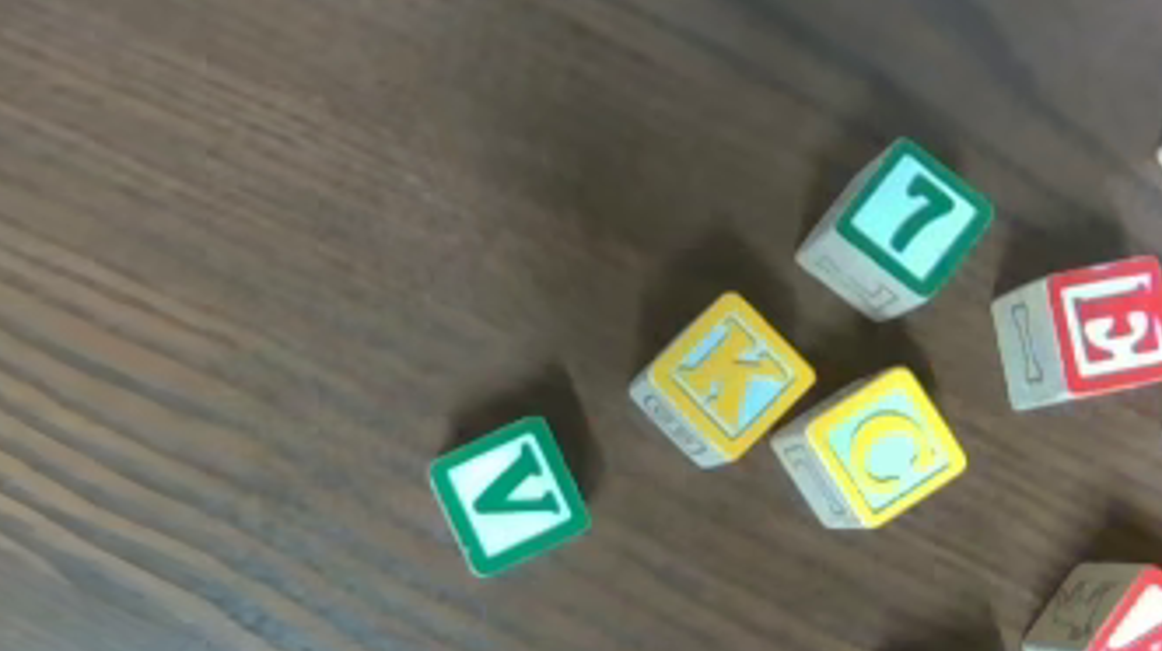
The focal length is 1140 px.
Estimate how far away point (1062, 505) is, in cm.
30.0
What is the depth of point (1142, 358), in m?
0.271
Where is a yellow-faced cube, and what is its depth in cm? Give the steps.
Pixel: (722, 383)
Edges: (670, 435), (771, 334)
Apparent size = sqrt((771 - 670)**2 + (435 - 334)**2) = 143 px
Real size ~ 3.4 cm
Depth = focal length * real size / apparent size = 1140 * 3.4 / 143 = 27.1 cm
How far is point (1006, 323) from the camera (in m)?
0.296
